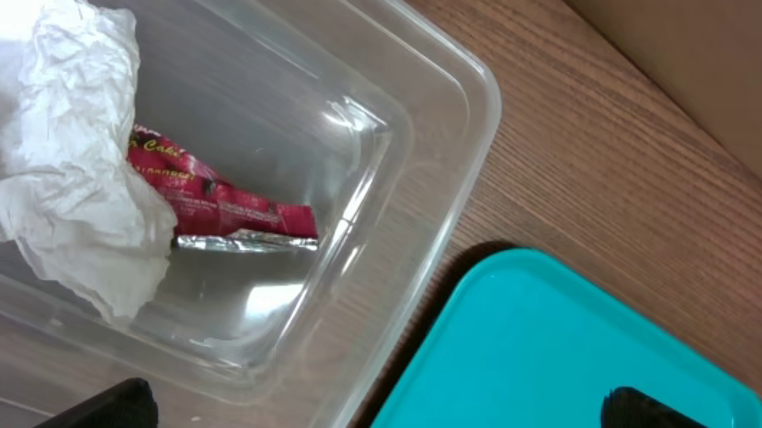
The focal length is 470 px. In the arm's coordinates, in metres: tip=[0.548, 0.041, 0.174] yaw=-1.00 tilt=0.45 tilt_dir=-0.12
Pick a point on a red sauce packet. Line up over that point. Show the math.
Red sauce packet: at (229, 210)
Spot straight below the gripper: (287, 265)
Gap right in the picture ≈ -0.029 m
Gap up in the picture ≈ 0.032 m
Picture right, in the arm's axes = (cos(yaw), sin(yaw)) = (cos(-1.00), sin(-1.00)) = (0.540, -0.841)
Picture up, in the arm's axes = (-sin(yaw), cos(yaw)) = (0.841, 0.540)
Move = gap right * picture right + gap up * picture up = -0.029 * (0.540, -0.841) + 0.032 * (0.841, 0.540) = (0.011, 0.042) m
Goal = tip + move = (0.548, 0.041) + (0.011, 0.042) = (0.559, 0.083) m
Length of the move = sqrt(0.011^2 + 0.042^2) = 0.043 m
Already lined up (within 0.02 m)? 0.043 >= 0.02, so no
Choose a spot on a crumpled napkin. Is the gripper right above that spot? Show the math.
Crumpled napkin: at (49, 167)
Spot straight below the gripper: (287, 265)
Gap right in the picture ≈ -0.101 m
Gap up in the picture ≈ 0.052 m
Picture right, in the arm's axes = (cos(yaw), sin(yaw)) = (cos(-1.00), sin(-1.00)) = (0.540, -0.841)
Picture up, in the arm's axes = (-sin(yaw), cos(yaw)) = (0.841, 0.540)
Move = gap right * picture right + gap up * picture up = -0.101 * (0.540, -0.841) + 0.052 * (0.841, 0.540) = (-0.011, 0.113) m
Goal = tip + move = (0.548, 0.041) + (-0.011, 0.113) = (0.537, 0.154) m
Length of the move = sqrt((-0.011)^2 + 0.113^2) = 0.114 m
Lined up (within 0.02 m)? 0.114 >= 0.02, so no
